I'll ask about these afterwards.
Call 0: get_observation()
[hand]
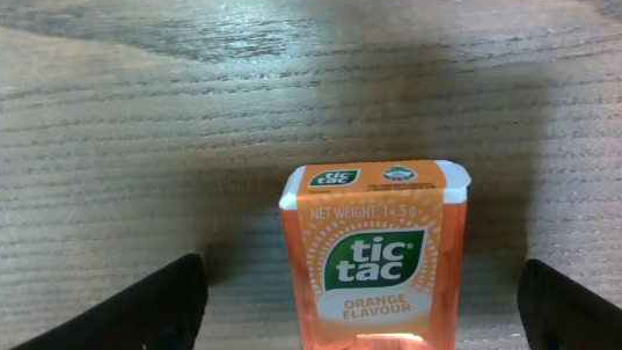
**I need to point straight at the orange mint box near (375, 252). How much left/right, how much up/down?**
0.00 m to the right and 0.02 m up

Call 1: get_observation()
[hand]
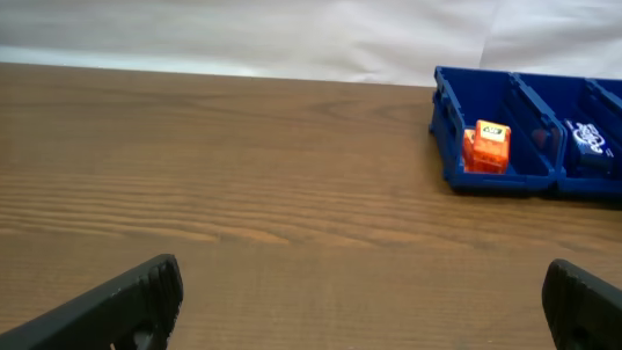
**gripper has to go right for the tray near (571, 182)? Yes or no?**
yes

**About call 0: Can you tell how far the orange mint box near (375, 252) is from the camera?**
0.08 m

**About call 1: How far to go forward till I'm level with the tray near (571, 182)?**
0.26 m

